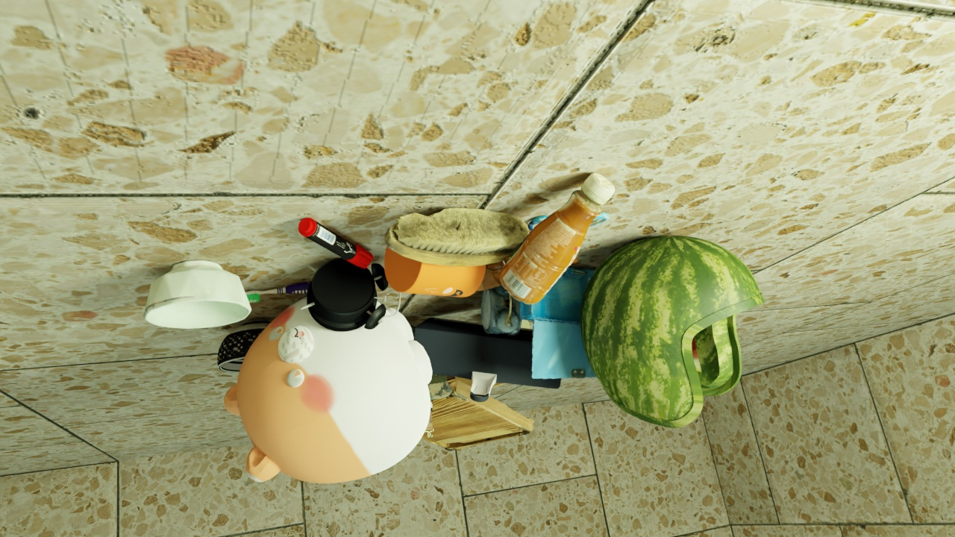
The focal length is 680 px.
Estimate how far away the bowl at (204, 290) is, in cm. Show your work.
Edge pixels: (145, 304), (250, 304)
Actual span across the line of sight ≈ 12.4 cm
Span in the image = 250 − 145 = 105 px
Distance = focal length × actual span / span in the image = 680 × 12.4 / 105 = 80.3 cm
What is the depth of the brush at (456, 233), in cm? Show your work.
Edge pixels: (385, 234), (527, 234)
Actual span across the line of sight ≈ 16.0 cm
Span in the image = 527 − 385 = 142 px
Distance = focal length × actual span / span in the image = 680 × 16.0 / 142 = 76.6 cm
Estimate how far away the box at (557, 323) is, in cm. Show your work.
Edge pixels: (569, 268), (570, 377)
Actual span across the line of sight ≈ 16.7 cm
Span in the image = √((570 − 569)² + (377 − 268)²) = 109 px
Distance = focal length × actual span / span in the image = 680 × 16.7 / 109 = 104.2 cm
